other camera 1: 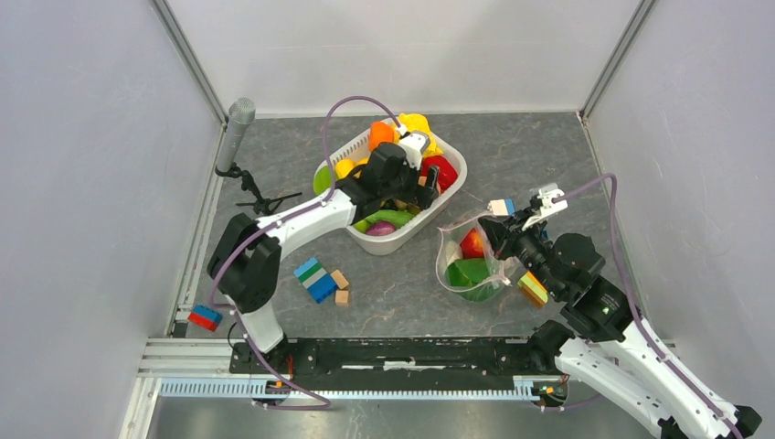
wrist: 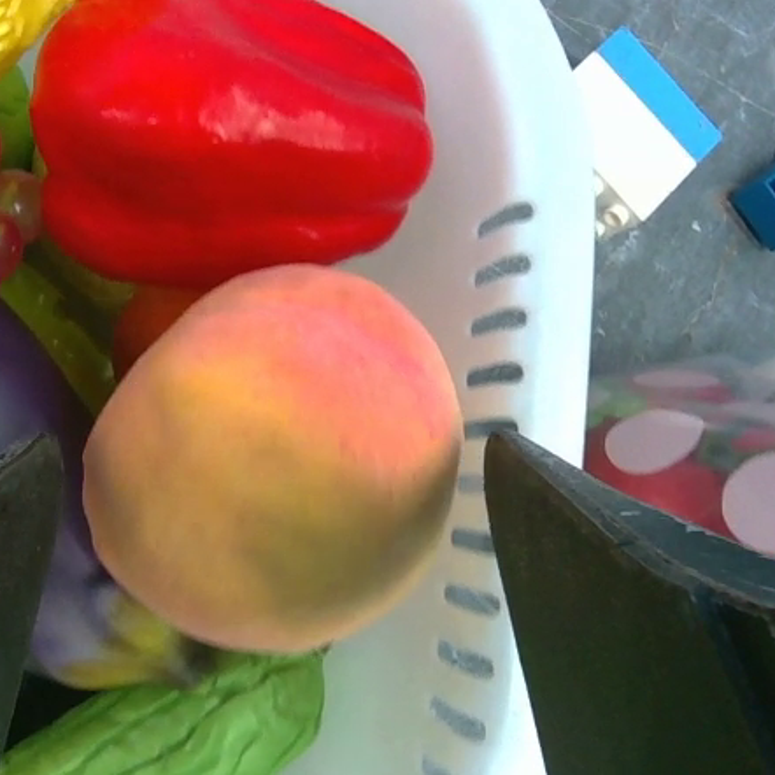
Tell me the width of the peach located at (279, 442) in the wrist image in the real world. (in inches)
2.9 inches
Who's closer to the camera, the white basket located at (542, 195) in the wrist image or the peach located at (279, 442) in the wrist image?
the peach
